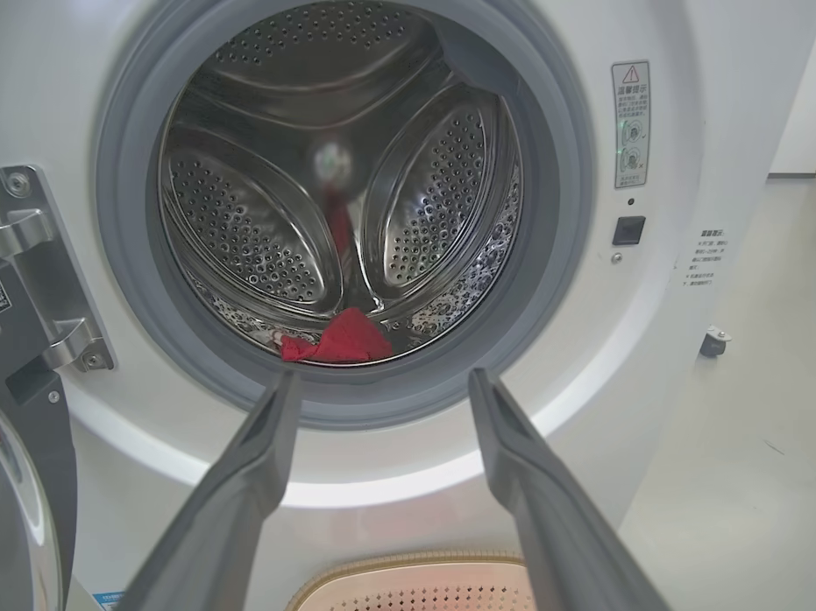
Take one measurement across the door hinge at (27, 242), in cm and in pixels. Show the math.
True size ≈ 12.1 cm
Edge pixels: (0, 168), (73, 365)
Size in pixels = √((73 - 0)² + (365 - 168)²) = 210 px
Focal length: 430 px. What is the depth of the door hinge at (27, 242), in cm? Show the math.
Depth = focal length · true size / size in pixels = 430 · 12.1 / 210 = 24.8 cm
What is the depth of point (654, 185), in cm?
29.1
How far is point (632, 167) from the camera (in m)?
0.283
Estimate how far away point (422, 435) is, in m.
0.376
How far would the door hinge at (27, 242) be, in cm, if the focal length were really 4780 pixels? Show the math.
Depth = focal length · true size / size in pixels = 4780 · 12.1 / 210 = 275.4 cm
